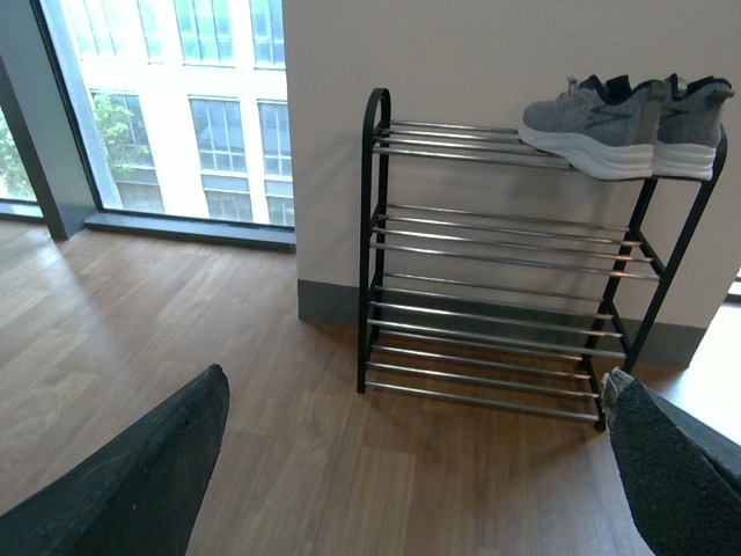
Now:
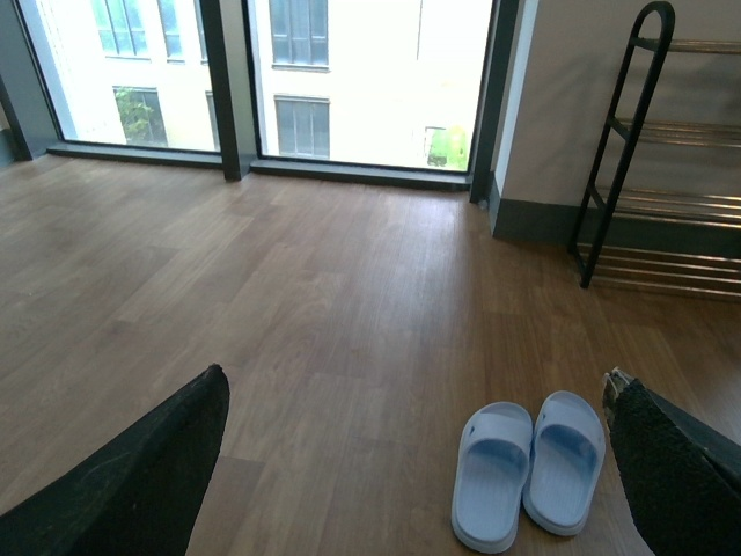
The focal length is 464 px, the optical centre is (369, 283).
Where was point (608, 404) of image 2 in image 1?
on the gripper
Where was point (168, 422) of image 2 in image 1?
on the gripper
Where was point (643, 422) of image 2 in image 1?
on the gripper
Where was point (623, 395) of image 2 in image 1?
on the gripper
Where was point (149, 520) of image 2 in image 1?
on the gripper
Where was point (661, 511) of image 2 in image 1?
on the gripper
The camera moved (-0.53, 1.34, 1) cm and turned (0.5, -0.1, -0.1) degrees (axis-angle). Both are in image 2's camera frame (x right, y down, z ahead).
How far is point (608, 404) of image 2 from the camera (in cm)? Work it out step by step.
Same point in image 1: it moves with the camera, so can't triangulate
Depth by eye: about 9.9 cm
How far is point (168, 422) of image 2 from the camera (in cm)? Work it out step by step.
Same point in image 1: it moves with the camera, so can't triangulate
Depth by eye: about 7.8 cm
